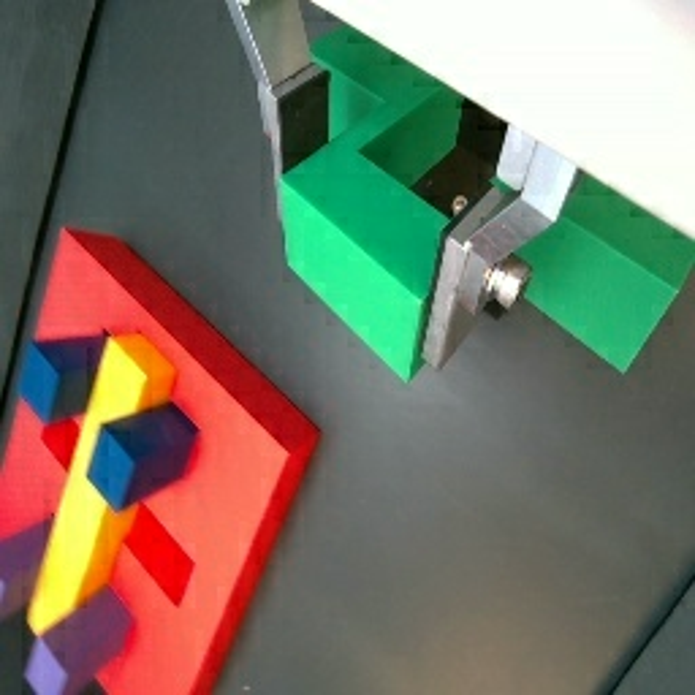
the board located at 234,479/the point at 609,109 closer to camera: point at 609,109
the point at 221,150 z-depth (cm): 33.8
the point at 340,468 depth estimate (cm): 31.6
